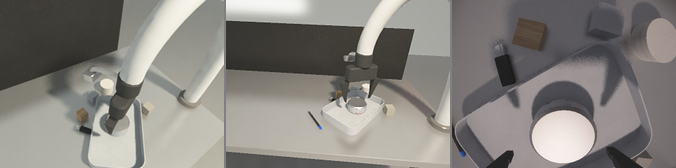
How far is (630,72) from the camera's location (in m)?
0.167

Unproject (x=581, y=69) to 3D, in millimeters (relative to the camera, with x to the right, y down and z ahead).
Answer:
(23, -19, 193)

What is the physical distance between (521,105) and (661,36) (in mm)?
203

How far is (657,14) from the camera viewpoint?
0.184m

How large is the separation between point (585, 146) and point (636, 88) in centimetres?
9.6

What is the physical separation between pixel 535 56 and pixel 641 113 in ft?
0.549

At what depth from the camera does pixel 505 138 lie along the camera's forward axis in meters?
0.209

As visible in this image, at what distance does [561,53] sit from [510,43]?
2.74 inches

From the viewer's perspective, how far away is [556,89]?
0.197 m

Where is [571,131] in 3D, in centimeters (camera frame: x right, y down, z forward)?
(0.9, 5.6, 17.1)

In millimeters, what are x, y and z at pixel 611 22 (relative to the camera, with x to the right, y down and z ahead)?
(55, -69, 154)

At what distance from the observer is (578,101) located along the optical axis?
0.660ft

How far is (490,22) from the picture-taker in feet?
0.589

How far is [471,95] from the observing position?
198mm

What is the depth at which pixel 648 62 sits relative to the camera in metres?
0.198

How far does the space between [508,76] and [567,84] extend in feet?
0.255

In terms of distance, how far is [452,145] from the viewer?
0.214 metres
